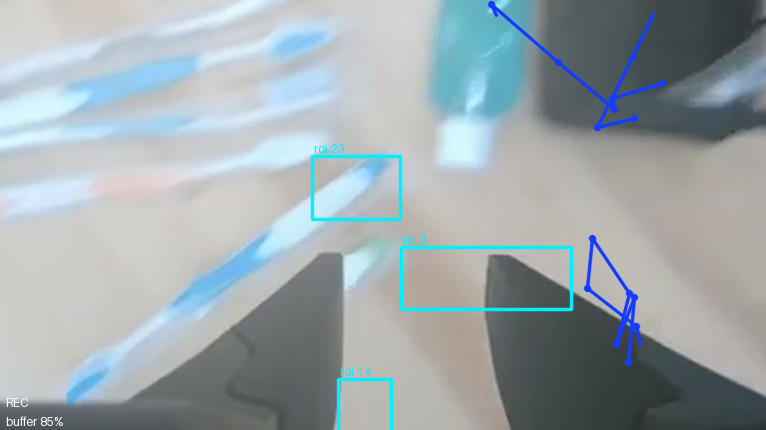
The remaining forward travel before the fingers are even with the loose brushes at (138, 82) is 7.0in.
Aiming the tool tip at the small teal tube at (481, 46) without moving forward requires 1.6in to the right and 0.6in up.
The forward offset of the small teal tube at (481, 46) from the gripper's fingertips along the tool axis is 6.5in.
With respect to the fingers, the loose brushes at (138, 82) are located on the left.
